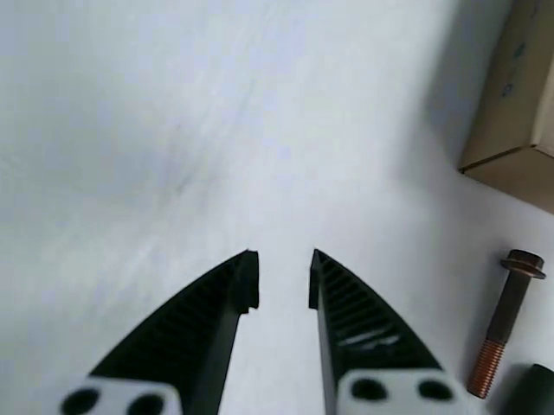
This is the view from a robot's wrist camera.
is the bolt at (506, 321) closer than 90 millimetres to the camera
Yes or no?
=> No
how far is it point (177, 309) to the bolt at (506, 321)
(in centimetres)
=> 17.4
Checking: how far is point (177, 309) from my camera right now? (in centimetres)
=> 10.2
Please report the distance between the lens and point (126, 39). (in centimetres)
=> 21.0
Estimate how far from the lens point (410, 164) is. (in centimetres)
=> 21.5
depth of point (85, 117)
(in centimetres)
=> 20.0
